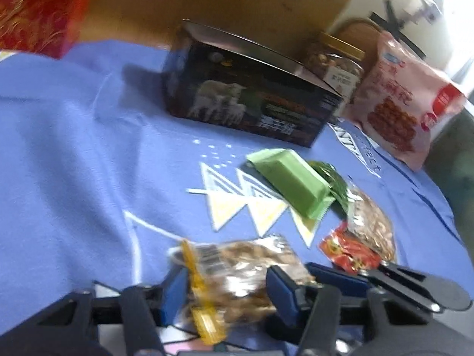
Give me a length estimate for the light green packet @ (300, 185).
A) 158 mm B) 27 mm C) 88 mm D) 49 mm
C) 88 mm
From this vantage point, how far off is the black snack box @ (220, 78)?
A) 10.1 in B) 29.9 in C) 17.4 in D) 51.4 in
A) 10.1 in
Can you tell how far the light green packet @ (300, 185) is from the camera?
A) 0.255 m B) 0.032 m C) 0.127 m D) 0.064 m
A) 0.255 m
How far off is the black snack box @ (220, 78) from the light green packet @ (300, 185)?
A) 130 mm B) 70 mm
A) 130 mm
